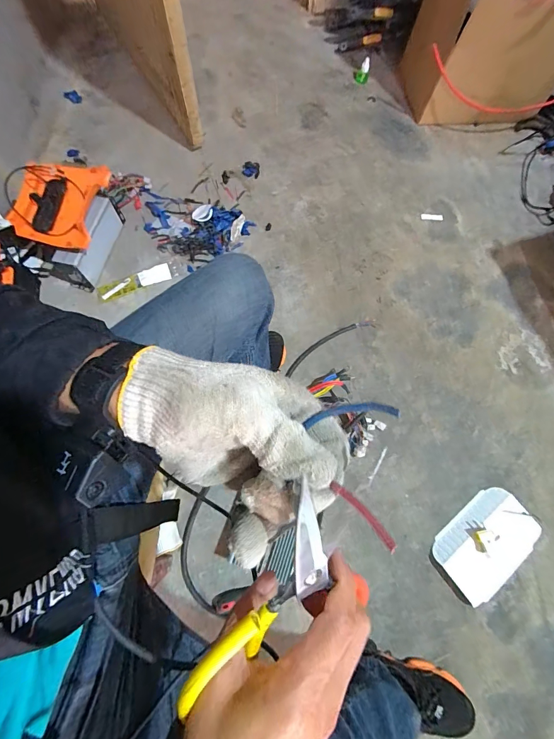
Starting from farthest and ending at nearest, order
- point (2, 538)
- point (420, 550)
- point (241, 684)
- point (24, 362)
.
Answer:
point (420, 550)
point (24, 362)
point (241, 684)
point (2, 538)

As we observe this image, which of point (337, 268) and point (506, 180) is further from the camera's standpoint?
point (506, 180)

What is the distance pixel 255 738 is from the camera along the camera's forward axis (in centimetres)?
20.3

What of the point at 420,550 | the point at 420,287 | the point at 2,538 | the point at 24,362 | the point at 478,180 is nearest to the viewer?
the point at 2,538

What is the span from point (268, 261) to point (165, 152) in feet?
1.692

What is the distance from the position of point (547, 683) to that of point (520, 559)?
22.5 cm

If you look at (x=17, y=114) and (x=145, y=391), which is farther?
(x=17, y=114)

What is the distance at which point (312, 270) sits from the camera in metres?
1.013

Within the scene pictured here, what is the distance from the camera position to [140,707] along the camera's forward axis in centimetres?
37.7

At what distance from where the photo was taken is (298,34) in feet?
4.356

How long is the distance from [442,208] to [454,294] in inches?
12.40

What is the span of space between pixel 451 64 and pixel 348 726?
1562 mm

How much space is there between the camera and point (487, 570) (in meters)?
0.816

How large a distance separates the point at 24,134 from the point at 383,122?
1.200m

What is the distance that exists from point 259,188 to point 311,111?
1.291 ft

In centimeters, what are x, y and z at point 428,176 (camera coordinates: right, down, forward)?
(51.8, -66.6, 113.9)

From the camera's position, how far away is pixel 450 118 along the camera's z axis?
119.5 cm

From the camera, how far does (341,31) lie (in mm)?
1307

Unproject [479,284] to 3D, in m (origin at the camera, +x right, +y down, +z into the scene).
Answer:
(0.606, -0.263, 1.023)

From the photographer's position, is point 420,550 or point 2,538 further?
point 420,550

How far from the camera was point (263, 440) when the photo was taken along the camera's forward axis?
7.70 inches

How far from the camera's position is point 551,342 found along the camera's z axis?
97.6 centimetres

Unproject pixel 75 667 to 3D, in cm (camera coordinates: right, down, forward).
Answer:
(-17.9, 26.2, 34.7)
